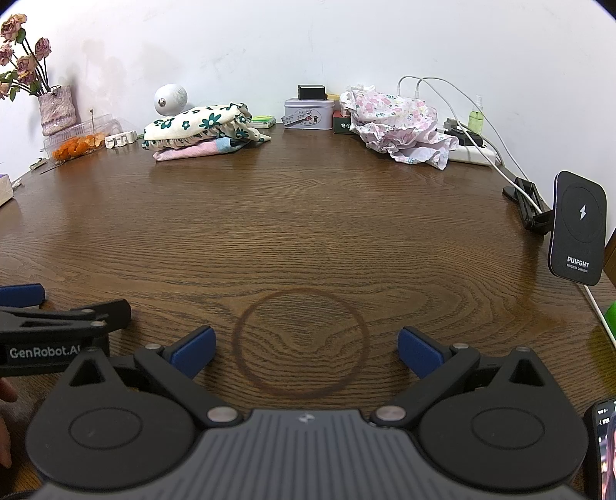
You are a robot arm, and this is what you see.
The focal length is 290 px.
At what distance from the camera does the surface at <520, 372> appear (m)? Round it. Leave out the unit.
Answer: 0.07
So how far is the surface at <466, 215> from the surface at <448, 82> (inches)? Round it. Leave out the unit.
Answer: 18
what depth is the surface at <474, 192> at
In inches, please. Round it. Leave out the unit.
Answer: 13
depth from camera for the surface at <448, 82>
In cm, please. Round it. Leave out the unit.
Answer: 51
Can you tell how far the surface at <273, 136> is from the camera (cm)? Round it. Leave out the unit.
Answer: 52
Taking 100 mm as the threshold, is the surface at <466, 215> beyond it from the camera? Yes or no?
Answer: yes
